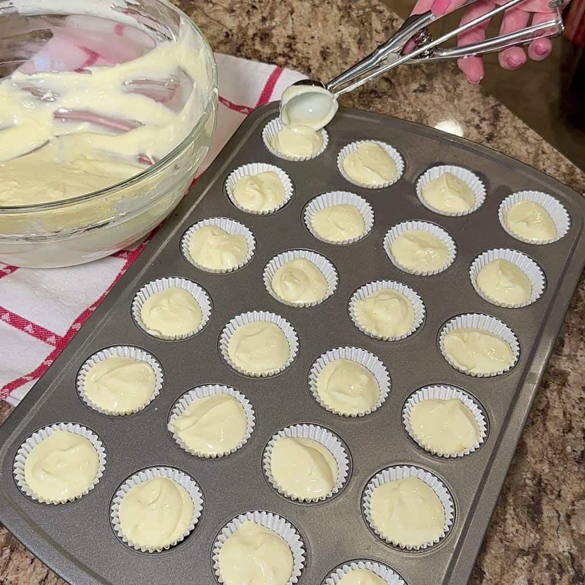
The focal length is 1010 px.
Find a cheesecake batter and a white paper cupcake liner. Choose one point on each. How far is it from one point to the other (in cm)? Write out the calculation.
Cheesecake batter: at (211, 424), depth ≈ 53.3 cm
White paper cupcake liner: at (147, 477), depth ≈ 52.1 cm
Difference across the image ≈ 4.1 cm
Depth difference = 53.3 − 52.1 = 1.2 cm
Straight-line distance = √(difference across the image² + depth difference²) = √(4.1² + 1.2²) = 4.3 cm
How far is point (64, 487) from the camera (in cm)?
50.9
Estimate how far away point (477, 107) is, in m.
0.717
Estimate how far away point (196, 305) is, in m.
0.582
